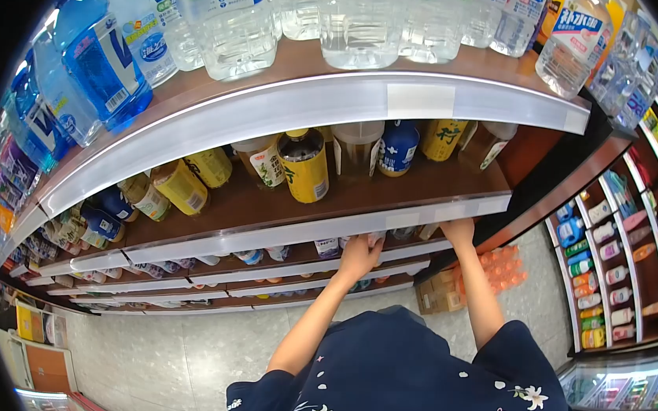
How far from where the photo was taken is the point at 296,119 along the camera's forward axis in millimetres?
177

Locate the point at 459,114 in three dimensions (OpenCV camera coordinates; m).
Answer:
(0.117, -0.087, 0.187)

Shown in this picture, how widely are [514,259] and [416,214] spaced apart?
0.703 m

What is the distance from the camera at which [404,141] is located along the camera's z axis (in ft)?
1.179

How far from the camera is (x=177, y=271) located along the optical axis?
2.270ft

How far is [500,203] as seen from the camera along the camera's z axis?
0.421 meters

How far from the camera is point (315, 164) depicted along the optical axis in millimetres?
332

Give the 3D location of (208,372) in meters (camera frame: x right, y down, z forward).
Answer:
(-0.890, 1.149, 1.243)

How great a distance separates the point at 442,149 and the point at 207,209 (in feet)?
1.555

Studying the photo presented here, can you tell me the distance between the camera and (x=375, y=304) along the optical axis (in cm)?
139.4

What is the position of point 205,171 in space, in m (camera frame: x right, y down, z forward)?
(-0.224, -0.065, 0.394)

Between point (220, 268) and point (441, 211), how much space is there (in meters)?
0.685

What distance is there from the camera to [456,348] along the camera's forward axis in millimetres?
1227

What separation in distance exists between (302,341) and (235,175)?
13.09 inches

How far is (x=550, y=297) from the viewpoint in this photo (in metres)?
1.279

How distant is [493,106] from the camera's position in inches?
7.21

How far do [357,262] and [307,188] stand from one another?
0.179 m
